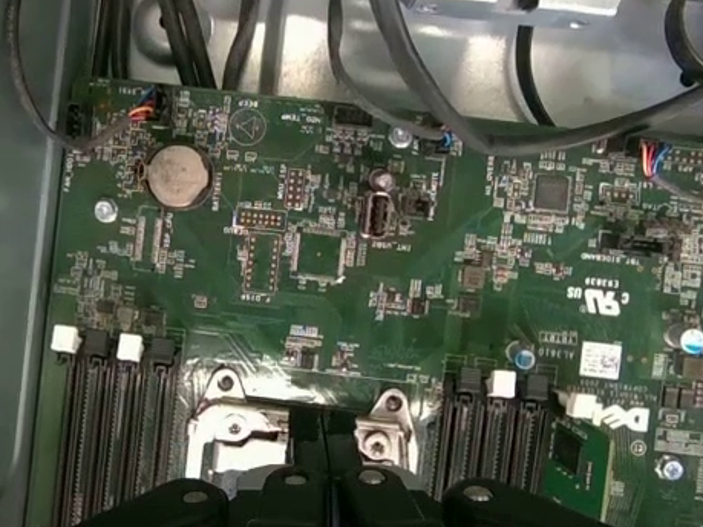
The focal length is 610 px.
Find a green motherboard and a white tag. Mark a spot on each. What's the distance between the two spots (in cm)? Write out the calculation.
Green motherboard: at (293, 244), depth ≈ 20.1 cm
White tag: at (599, 356), depth ≈ 19.9 cm
Gap across the image ≈ 10.7 cm
Depth gap = 20.1 - 19.9 = 0.2 cm
Straight-line distance = sqrt(gap across the image^2 + depth gap^2) = sqrt(10.7^2 + 0.2^2) = 10.7 cm
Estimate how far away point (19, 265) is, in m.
0.185
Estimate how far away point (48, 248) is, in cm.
20.2
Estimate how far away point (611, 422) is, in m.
0.199
